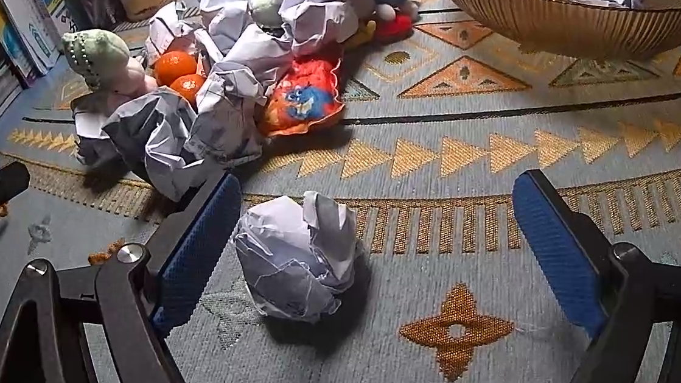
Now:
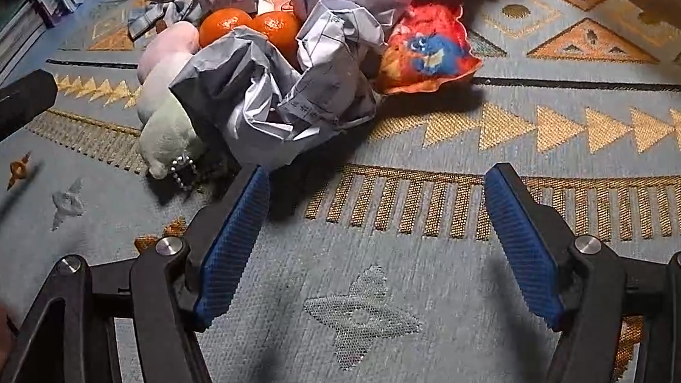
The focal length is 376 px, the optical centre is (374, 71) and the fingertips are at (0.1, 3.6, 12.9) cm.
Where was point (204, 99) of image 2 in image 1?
[129, 139]
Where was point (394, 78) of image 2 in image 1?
[273, 124]
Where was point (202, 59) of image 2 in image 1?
[124, 109]
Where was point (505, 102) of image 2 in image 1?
[370, 138]
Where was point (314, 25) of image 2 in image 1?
[204, 84]
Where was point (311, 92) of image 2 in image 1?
[203, 134]
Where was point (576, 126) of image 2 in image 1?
[431, 154]
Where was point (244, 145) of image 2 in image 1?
[156, 174]
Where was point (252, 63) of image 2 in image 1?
[156, 112]
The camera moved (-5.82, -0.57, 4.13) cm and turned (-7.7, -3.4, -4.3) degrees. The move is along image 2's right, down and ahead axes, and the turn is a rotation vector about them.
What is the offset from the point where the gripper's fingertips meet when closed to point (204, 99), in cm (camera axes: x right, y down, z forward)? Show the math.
Same point in image 1: (129, 139)
Lens distortion: too large to triangulate
Depth by eye ~ 15.1 cm
Right of the camera ~ -7.4 cm
Down from the camera ~ 1.2 cm
Offset = (right, down, depth) - fingertips = (-7.4, 1.2, 15.1) - (0.1, 3.6, 12.9) = (-7.5, -2.4, 2.2) cm
Between the fingers? no
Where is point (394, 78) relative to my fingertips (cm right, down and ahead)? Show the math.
Same point in image 1: (273, 124)
Lens distortion: small
Corrected for the turn = (273, 124) rotated by (7.7, 3.4, 4.3) degrees = (296, 66)
Shift in x = 296 - 394 = -98 px
Pixels from centre = 296 - 374 = -78 px
Depth = (focal length * move right - pixels from centre * move ahead) / shift = (376 * (-5.82) - (-78) * 4.13) / (-98) = (-2188.32 - (-322.14)) / (-98) = -1866.18 / (-98) = 19.0 cm
Right of the camera = (x - centre x) * depth / focal length = (394 - 374) * 19.0 / 376 = 1.0 cm
Down from the camera = (y - centre y) * depth / focal length = (78 - 71) * 19.0 / 376 = 0.4 cm
Offset = (right, down, depth) - fingertips = (1.0, 0.4, 19.0) - (0.1, 3.6, 12.9) = (0.9, -3.2, 6.1) cm
Between the fingers? no
